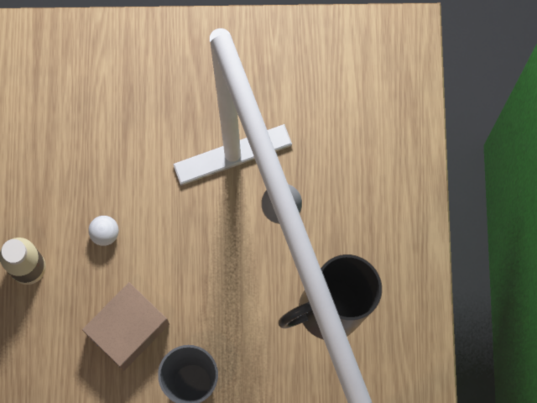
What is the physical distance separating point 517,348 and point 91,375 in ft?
2.742

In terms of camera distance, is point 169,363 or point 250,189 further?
point 250,189

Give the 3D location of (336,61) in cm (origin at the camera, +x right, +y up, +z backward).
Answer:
(9.4, 19.2, -200.2)

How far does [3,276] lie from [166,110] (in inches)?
12.34

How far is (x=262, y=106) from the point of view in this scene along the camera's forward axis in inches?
78.26

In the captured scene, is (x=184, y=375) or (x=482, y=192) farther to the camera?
(x=482, y=192)

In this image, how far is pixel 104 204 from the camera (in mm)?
1957

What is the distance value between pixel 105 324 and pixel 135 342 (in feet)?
0.151

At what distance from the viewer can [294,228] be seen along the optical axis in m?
1.457

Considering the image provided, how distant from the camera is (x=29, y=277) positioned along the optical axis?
1.892 metres

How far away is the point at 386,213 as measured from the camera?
1953 millimetres

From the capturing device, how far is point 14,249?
1832 mm

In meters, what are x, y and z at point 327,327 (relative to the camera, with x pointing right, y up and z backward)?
(0.058, -0.124, -1.435)

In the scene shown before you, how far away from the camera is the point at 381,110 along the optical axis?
198.6 centimetres

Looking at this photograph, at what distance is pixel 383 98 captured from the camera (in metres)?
1.990

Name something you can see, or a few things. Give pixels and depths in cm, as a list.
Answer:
- bottle (23, 261): 184.4 cm
- mug (346, 293): 157.5 cm

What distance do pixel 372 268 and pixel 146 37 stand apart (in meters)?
0.660

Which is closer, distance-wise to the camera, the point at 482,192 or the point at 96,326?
the point at 96,326
